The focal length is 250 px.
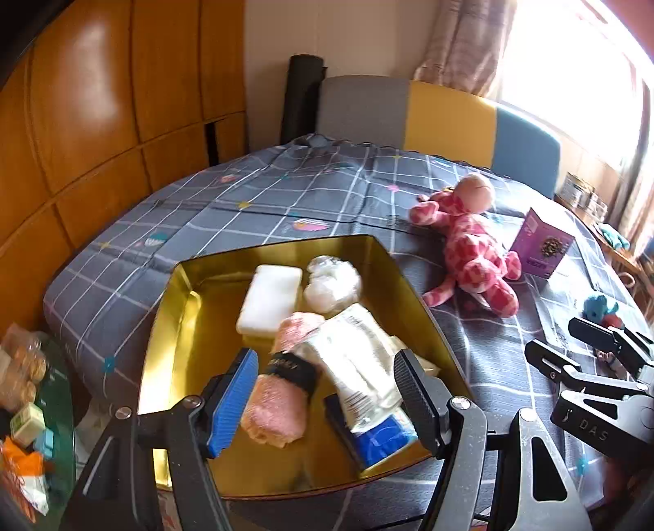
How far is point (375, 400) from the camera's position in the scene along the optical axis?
0.563 ft

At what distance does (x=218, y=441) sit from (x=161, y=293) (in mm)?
331

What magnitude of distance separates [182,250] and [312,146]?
0.719 metres

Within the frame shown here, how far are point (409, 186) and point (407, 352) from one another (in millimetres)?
608

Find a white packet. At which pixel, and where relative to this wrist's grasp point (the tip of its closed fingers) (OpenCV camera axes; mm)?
[360, 363], offset (28, 26, 58)

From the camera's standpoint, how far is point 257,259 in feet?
1.069

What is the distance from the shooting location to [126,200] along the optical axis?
0.625 metres

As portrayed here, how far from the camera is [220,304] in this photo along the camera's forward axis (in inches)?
12.11

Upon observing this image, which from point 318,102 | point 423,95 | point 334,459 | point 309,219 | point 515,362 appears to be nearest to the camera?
point 334,459

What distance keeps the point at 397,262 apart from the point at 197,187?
0.586 meters

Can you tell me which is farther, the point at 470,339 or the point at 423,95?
the point at 423,95

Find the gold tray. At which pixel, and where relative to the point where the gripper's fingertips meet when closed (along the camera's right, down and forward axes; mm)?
[171,310], offset (-184, -5, 131)

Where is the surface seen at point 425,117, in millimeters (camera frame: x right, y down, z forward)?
(396, -661, 766)

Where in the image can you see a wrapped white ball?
(333, 283)

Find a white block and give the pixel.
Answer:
(269, 300)

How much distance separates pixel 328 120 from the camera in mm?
891

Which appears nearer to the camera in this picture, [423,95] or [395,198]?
[395,198]

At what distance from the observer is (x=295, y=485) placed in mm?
159

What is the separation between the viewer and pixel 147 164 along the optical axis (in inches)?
26.17

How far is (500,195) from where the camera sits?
616mm

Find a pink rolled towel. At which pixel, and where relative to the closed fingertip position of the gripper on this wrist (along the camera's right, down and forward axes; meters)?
(282, 392), offset (-0.034, 0.051, 0.057)

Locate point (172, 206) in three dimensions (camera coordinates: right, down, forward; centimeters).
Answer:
(-39.1, -20.2, 53.7)

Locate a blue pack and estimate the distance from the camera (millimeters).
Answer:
(386, 437), 166 millimeters
